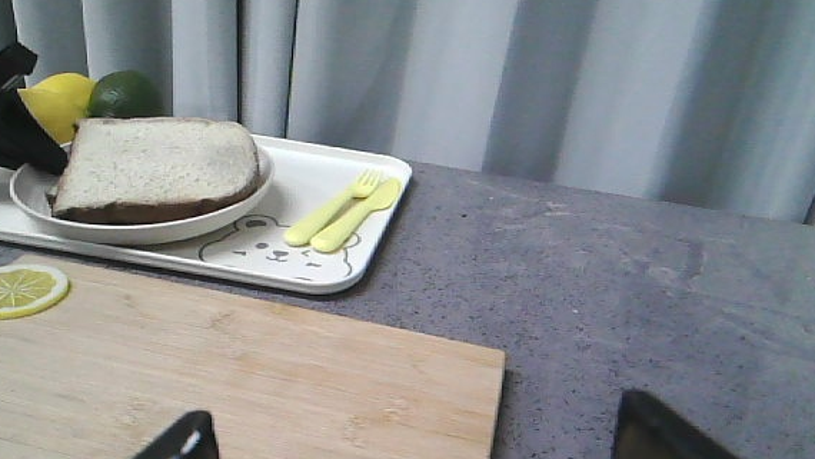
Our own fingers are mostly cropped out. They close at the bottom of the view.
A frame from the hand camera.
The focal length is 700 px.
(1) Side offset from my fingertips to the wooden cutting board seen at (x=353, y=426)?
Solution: Just about 32 mm left.
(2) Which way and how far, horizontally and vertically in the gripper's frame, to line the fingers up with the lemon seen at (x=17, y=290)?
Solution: Shift 239 mm left and 95 mm down.
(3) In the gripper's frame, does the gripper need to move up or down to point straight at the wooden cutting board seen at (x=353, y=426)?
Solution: You'd move down.
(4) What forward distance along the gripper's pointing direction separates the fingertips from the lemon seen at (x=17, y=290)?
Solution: Approximately 292 mm.
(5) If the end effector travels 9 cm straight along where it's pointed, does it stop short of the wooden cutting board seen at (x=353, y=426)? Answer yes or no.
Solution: Yes.
